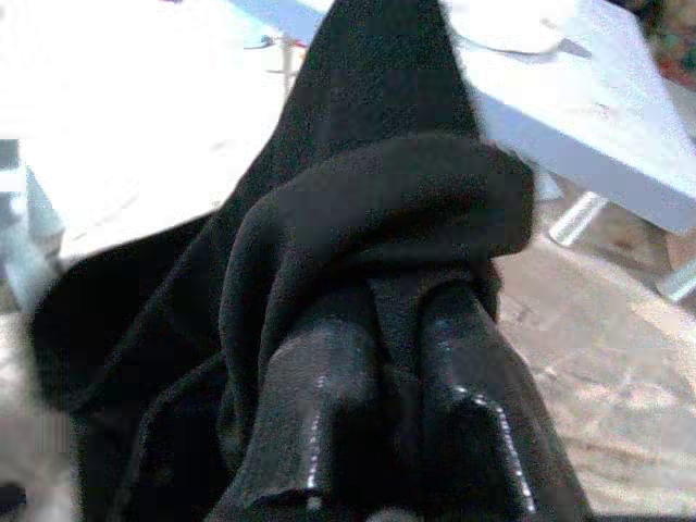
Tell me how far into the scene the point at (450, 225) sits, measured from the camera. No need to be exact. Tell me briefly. Depth: 7 cm.
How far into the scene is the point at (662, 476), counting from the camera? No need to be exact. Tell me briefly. About 105 cm.
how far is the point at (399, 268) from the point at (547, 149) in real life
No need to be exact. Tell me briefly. Estimated: 42 cm.
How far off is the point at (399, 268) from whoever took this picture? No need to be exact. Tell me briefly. Roughly 7 cm.
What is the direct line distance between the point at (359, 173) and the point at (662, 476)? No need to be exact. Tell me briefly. Estimated: 135 cm.
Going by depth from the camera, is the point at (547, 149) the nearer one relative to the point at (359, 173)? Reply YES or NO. NO
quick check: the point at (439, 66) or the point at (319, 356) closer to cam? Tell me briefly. the point at (319, 356)
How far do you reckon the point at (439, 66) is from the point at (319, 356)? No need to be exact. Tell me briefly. approx 6 cm
